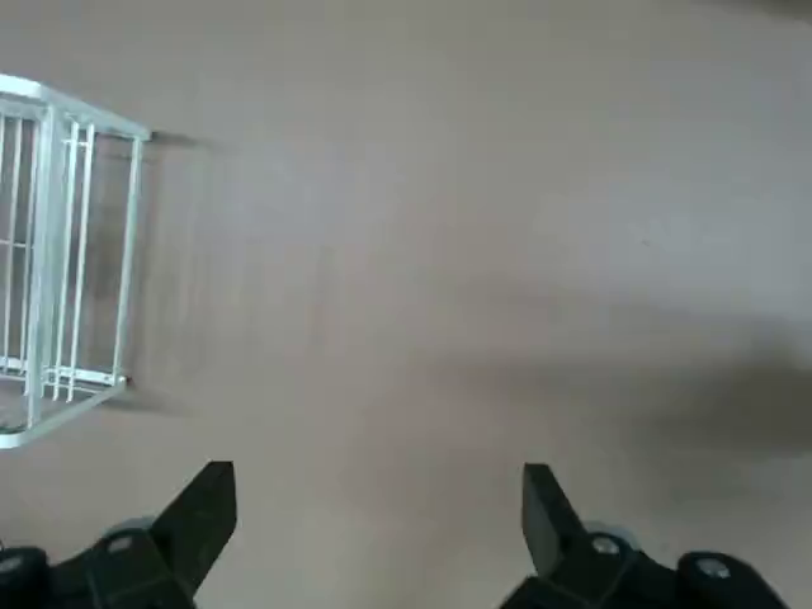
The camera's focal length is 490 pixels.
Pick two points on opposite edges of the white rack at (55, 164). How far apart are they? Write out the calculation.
Physical span ≈ 31.9 cm
Opposite edges: (75, 99), (75, 416)
Apparent span = 416 - 99 = 317 px
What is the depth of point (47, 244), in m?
0.437
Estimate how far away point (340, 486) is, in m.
0.624
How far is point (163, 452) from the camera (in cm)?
61.9
